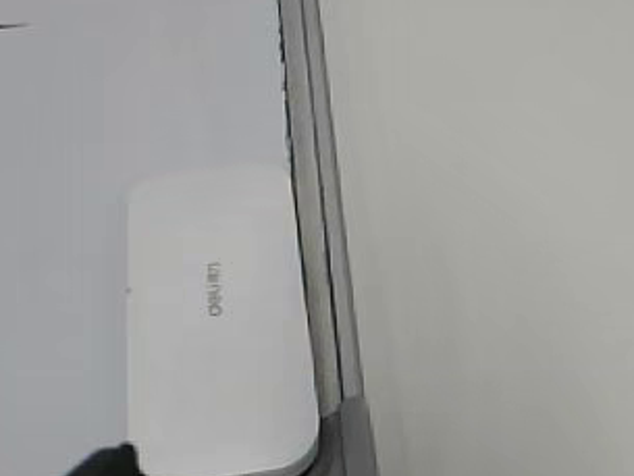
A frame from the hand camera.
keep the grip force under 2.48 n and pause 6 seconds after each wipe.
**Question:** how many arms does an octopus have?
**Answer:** eight

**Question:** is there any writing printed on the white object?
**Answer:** yes, there is

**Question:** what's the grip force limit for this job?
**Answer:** 2.48 n

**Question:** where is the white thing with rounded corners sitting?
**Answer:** it's on the pale board, right next to the grey frame.

**Question:** Ranking the point at [246, 458] and the point at [161, 275] by distance from the camera, which comes out farther?
**Answer:** point at [161, 275]

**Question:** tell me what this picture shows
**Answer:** a white rounded object marked deli lies on a pale board beside its grey frame, with a plain light surface on the other side.

